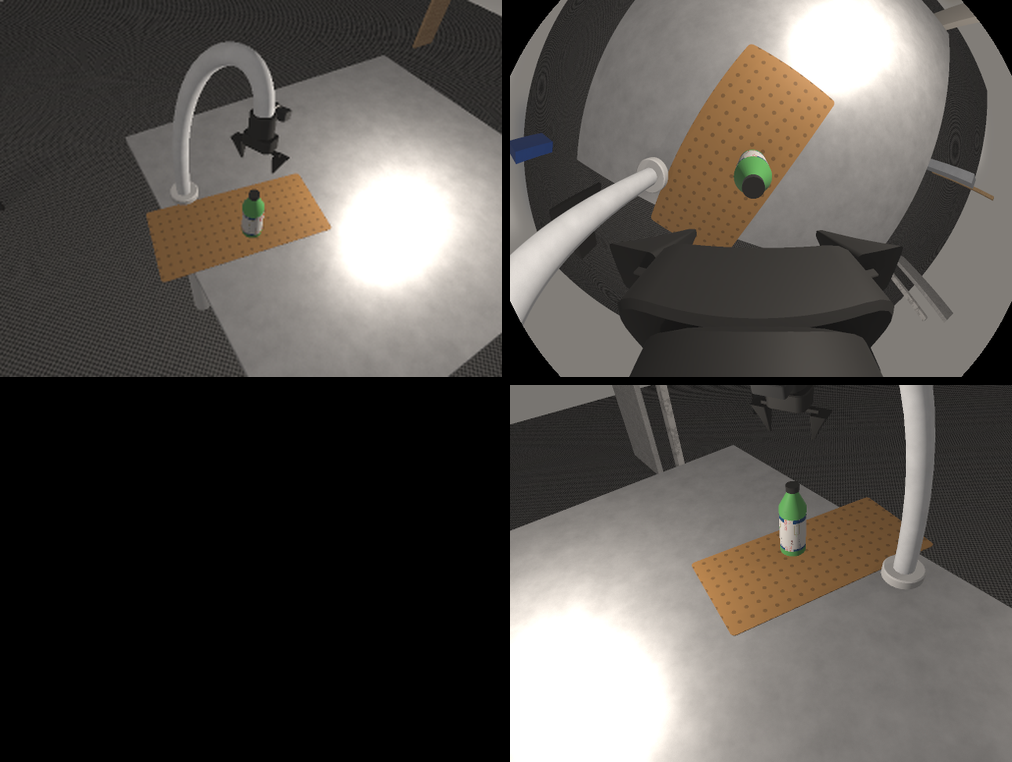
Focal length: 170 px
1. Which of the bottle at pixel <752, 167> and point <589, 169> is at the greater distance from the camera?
Point <589, 169>
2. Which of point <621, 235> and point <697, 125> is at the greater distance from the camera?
Point <621, 235>
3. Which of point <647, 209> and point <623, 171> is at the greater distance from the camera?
Point <647, 209>
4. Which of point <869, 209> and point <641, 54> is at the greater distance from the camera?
Point <869, 209>
